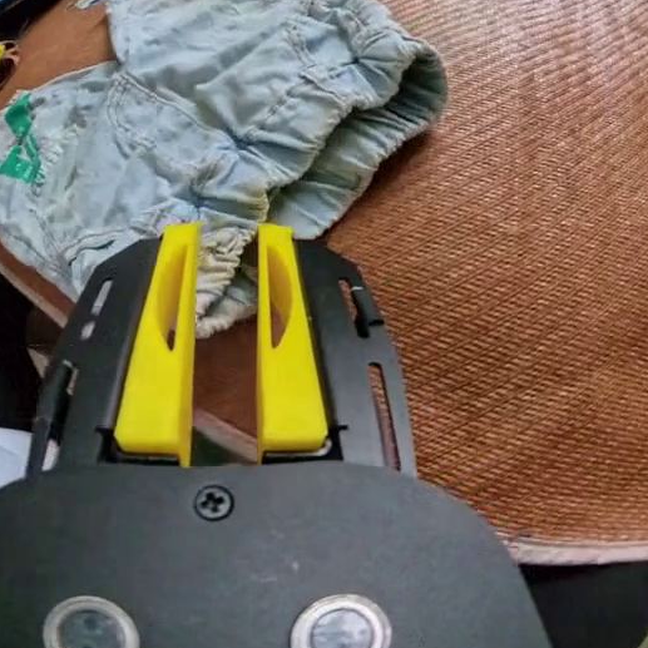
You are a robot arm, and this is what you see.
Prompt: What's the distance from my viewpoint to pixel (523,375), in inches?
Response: about 8.1 inches

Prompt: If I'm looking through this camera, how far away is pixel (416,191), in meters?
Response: about 0.232 meters

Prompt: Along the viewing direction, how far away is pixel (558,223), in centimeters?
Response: about 21.6 centimeters

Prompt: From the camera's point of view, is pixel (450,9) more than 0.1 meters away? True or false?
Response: true

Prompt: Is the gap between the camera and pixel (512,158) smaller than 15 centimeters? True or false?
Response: false

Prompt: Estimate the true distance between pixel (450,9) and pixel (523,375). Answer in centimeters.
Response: about 34.1 centimeters

